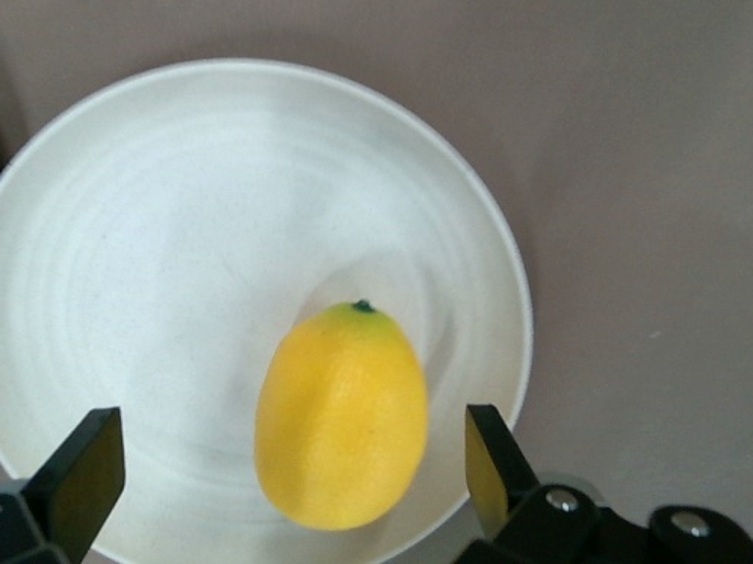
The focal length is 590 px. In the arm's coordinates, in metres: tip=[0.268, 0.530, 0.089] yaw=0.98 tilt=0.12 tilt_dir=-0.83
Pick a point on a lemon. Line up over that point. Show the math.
Lemon: pixel (340, 413)
Going straight down, the gripper lands at: (302, 358)
Error right in the picture ≈ 0.013 m
Error up in the picture ≈ -0.013 m
Picture right, in the arm's axes = (cos(yaw), sin(yaw)) = (cos(0.98), sin(0.98)) = (0.557, 0.830)
Picture up, in the arm's axes = (-sin(yaw), cos(yaw)) = (-0.830, 0.557)
Move = error right × picture right + error up × picture up = 0.013 × (0.557, 0.830) + (-0.013) × (-0.830, 0.557) = (0.018, 0.004) m
Goal = tip + move = (0.268, 0.530) + (0.018, 0.004) = (0.286, 0.534) m
Distance to move = √(0.018² + 0.004²) = 0.018 m
Lined up already (within 0.02 m)? 0.018 < 0.02, so yes
